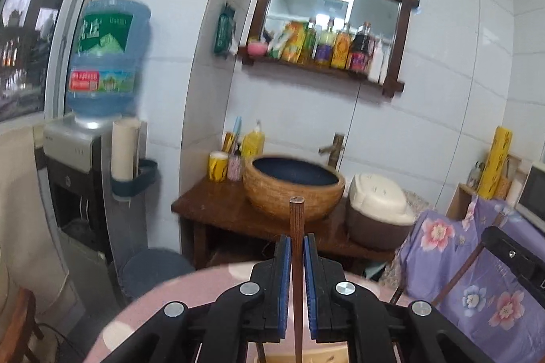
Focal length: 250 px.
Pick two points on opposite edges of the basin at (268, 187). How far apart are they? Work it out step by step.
Actual span ≈ 33.8 cm
Edge pixels: (243, 176), (339, 200)
Span in pixels = sqrt((339 - 243)^2 + (200 - 176)^2) = 99 px
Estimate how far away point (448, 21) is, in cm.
87.5
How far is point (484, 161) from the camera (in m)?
1.09
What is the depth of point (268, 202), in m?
0.79
